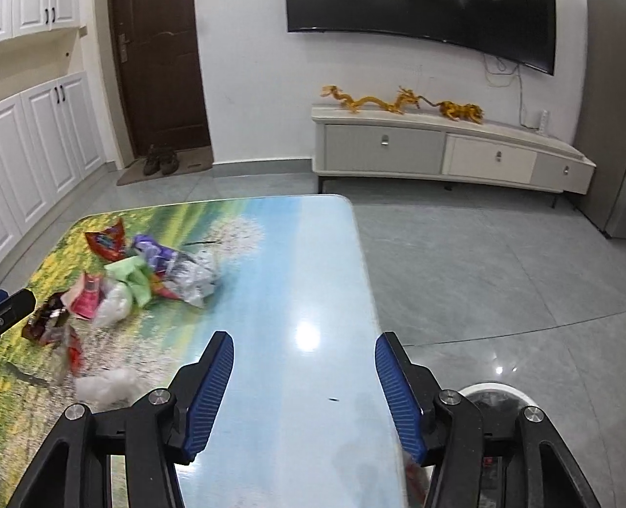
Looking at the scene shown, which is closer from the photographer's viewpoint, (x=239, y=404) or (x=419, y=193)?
(x=239, y=404)

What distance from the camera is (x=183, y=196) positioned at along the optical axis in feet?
5.181

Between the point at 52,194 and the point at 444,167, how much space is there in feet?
7.934

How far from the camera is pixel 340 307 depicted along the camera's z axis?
0.331 m

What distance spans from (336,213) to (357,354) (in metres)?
0.254

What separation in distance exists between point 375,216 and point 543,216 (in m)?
1.085

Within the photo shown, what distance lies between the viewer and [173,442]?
0.197ft

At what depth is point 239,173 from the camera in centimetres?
174.0

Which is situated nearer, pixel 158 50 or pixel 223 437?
pixel 223 437

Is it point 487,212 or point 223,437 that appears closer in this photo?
point 223,437

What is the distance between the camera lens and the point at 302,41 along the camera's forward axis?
4.107 feet

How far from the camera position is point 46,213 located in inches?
55.39

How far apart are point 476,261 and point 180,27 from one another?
241.3cm

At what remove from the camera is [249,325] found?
31.3cm

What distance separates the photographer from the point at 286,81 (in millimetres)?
1394

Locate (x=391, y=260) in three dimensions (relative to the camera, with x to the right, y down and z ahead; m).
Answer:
(0.296, 0.023, 1.109)

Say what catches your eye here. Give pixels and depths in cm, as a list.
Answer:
- bin (499, 399): 40.4 cm
- white wad (111, 387): 21.6 cm
- landscape-printed table (297, 270): 37.9 cm

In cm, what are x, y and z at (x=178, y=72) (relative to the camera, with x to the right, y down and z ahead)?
(-101.0, -139.1, 182.2)
